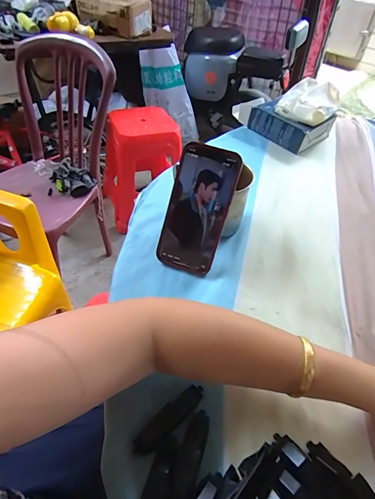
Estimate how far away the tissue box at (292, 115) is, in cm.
70.9
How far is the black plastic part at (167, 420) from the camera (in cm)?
29.7
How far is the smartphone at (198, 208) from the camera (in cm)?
40.9
